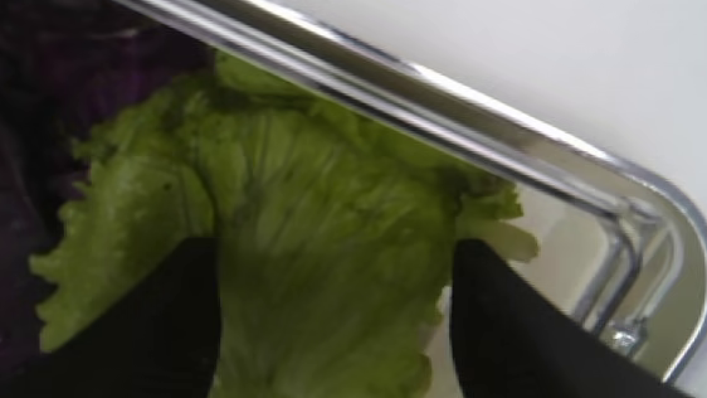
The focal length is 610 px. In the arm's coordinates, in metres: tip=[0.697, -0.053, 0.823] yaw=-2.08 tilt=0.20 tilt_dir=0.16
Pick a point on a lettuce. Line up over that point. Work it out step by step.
Lettuce: pixel (307, 250)
Spot straight below the gripper: (341, 262)
Error right in the picture ≈ -0.008 m
Error up in the picture ≈ 0.001 m
Picture right, in the arm's axes = (cos(yaw), sin(yaw)) = (cos(-2.08), sin(-2.08)) = (-0.487, -0.873)
Picture up, in the arm's axes = (-sin(yaw), cos(yaw)) = (0.873, -0.487)
Move = error right · picture right + error up · picture up = -0.008 · (-0.487, -0.873) + 0.001 · (0.873, -0.487) = (0.005, 0.006) m
Goal = tip + move = (0.697, -0.053) + (0.005, 0.006) = (0.702, -0.047) m
Length of the move = √(0.005² + 0.006²) = 0.008 m
Lined up before moving (within 0.02 m)? 0.008 < 0.02, so yes
